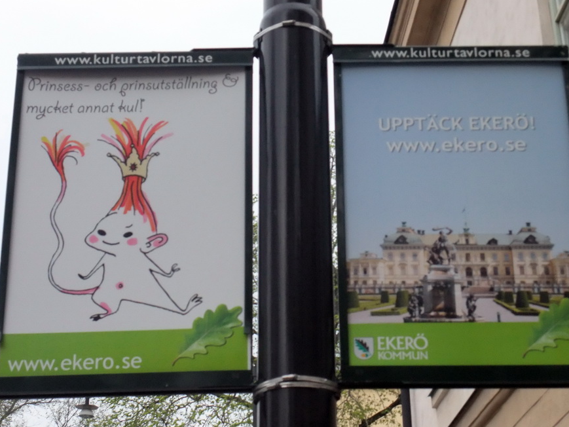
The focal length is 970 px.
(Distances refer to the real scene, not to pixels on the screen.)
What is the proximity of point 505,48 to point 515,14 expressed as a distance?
485 cm

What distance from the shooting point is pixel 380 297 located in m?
3.86

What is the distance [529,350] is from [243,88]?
168 cm

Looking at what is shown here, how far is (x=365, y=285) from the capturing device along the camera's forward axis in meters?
3.89

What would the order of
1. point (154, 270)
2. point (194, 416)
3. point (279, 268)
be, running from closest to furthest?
1. point (279, 268)
2. point (154, 270)
3. point (194, 416)

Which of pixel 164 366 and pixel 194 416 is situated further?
pixel 194 416

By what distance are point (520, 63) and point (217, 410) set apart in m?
16.3

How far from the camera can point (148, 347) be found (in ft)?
12.6

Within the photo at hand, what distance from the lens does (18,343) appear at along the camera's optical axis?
3954 mm

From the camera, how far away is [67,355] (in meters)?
3.87

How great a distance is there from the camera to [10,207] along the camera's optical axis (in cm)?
428

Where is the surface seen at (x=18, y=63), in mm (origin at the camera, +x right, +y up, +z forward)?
(-1270, 713, 4634)

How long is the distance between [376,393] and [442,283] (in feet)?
63.5

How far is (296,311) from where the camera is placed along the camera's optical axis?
3224 millimetres

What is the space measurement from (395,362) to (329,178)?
762mm

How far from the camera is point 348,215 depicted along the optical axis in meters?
4.07

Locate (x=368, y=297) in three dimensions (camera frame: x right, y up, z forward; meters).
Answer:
(0.33, -0.34, 3.86)

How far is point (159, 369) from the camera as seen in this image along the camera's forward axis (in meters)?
3.79

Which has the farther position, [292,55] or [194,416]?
[194,416]

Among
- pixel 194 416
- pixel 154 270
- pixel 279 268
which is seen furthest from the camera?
pixel 194 416

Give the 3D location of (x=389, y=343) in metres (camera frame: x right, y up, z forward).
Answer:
(0.41, -0.51, 3.75)

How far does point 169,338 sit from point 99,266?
45 centimetres
